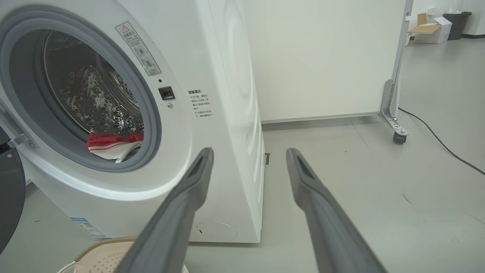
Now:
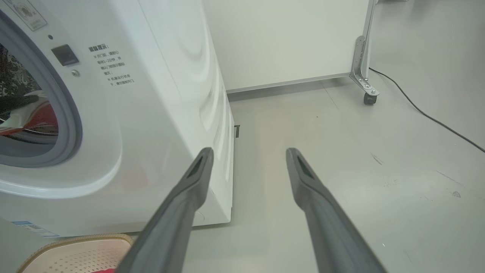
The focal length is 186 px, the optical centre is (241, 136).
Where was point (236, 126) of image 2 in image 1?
[267, 153]
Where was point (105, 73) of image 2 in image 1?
[194, 108]
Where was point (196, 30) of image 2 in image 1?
[246, 74]
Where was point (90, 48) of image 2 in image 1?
[189, 91]
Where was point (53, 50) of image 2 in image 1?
[159, 89]
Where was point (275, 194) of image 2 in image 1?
[303, 222]
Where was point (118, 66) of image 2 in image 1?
[204, 104]
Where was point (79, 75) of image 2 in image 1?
[172, 107]
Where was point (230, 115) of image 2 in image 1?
[263, 143]
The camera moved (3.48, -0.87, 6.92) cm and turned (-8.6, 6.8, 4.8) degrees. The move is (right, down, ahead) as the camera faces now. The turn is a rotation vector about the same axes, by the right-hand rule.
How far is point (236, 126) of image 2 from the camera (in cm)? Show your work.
Match in image 1: (267, 153)
Lens distortion: small
Corrected for the turn = (267, 153) rotated by (8.6, -6.8, -4.8) degrees = (245, 124)
Disparity in x = 245 - 236 = 9 px, too small to triangulate
Depth by eye ≈ 77.5 cm
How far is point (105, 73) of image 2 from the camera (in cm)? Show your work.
Match in image 1: (194, 108)
Lens distortion: small
Corrected for the turn = (194, 108) rotated by (8.6, -6.8, -4.8) degrees = (164, 82)
Disparity in x = 164 - 105 = 59 px
Pixels from centre = 164 - 241 = -77 px
Depth = (focal length · move right - pixels from centre · move ahead) / disparity = (186 · 3.48 - (-77) · 6.92) / 59 = (647.28 - (-532.84)) / 59 = 1180.12 / 59 = 20.0 cm
